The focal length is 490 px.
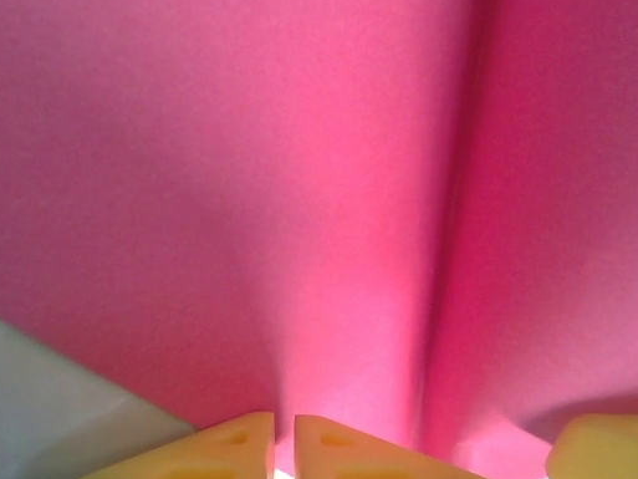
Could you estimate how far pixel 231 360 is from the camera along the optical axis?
7.8 cm

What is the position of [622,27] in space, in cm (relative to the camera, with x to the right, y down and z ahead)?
(4.3, -3.0, 7.4)

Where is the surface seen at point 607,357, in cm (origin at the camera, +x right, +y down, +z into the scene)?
(5.1, 2.1, 8.9)

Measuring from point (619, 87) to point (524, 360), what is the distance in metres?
0.048

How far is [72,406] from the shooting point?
0.065 metres

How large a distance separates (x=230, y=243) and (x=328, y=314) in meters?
0.025

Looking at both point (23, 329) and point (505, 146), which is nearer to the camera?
point (23, 329)

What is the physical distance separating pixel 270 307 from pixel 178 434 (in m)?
0.027

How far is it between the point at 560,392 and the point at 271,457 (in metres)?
0.055

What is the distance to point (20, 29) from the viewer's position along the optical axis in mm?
47

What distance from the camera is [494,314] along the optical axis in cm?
9.3

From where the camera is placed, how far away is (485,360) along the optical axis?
0.096 m

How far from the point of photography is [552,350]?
9.1 centimetres

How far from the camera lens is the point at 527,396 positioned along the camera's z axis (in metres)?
0.094

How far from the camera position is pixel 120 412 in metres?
0.070

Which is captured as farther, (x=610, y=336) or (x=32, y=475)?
(x=610, y=336)

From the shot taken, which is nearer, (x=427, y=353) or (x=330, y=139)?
(x=330, y=139)

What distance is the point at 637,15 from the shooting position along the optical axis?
0.073 m

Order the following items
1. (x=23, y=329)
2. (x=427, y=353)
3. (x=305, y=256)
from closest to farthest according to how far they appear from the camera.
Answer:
(x=23, y=329) < (x=305, y=256) < (x=427, y=353)

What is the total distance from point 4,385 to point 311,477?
42 mm

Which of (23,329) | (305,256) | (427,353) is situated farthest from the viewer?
(427,353)

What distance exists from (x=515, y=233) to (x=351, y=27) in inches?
1.80

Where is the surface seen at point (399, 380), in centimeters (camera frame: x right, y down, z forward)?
(1.7, 2.9, 10.2)
